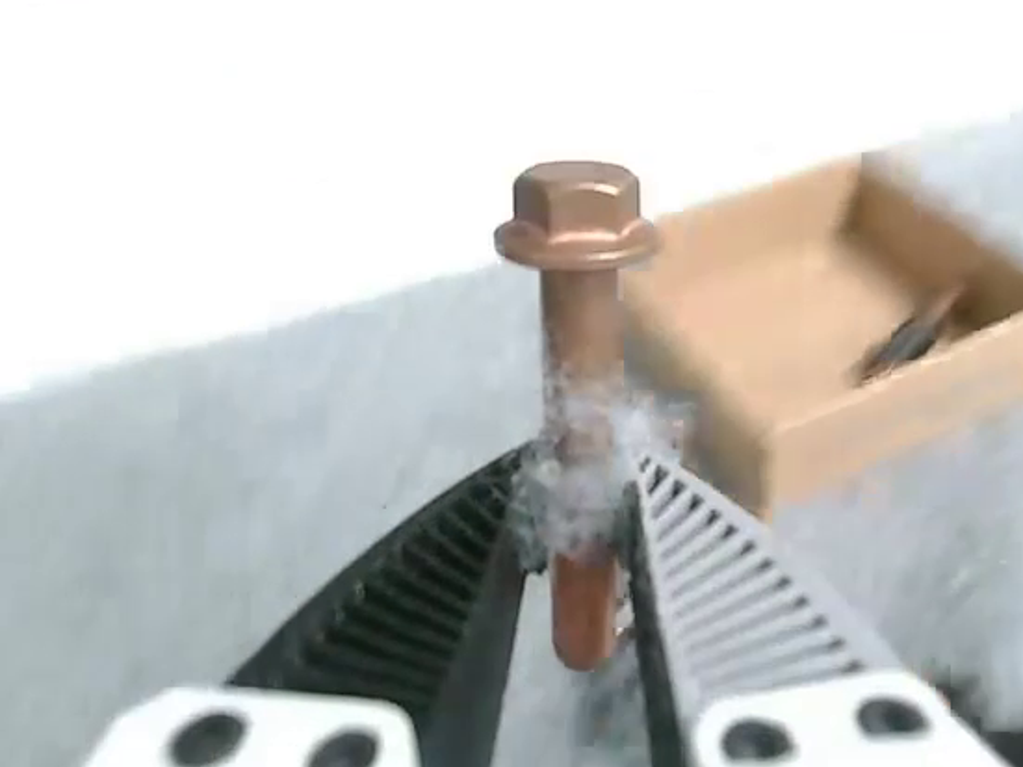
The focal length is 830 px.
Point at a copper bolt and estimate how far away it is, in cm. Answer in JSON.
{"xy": [576, 229], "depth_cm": 11.1}
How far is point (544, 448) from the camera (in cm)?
12.0
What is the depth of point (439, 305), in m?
0.49
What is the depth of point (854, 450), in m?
0.34
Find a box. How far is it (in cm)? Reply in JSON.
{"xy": [773, 285], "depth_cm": 46.0}
